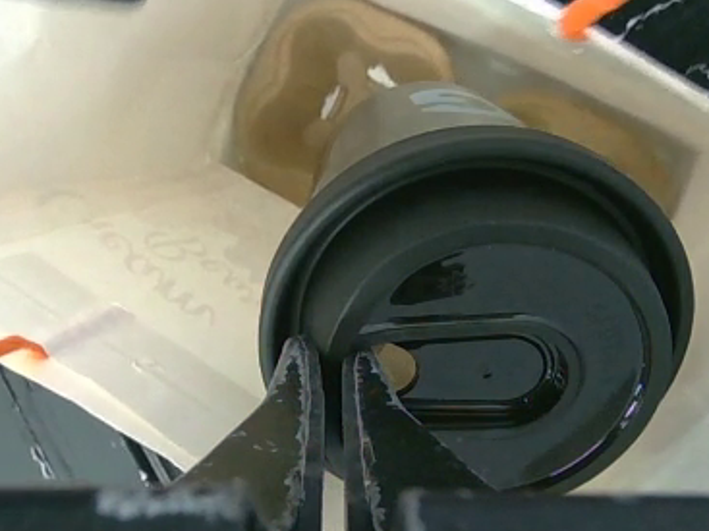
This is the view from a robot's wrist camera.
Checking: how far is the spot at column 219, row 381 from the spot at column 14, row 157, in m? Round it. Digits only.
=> 0.10
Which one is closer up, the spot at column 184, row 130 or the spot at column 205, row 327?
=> spot at column 205, row 327
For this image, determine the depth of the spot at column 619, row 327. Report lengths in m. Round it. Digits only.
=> 0.14
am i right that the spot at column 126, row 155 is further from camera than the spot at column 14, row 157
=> yes
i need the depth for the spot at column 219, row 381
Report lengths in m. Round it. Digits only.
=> 0.21
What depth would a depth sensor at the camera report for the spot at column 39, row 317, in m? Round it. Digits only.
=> 0.20
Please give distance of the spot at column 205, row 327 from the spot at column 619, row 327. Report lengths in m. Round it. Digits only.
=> 0.13
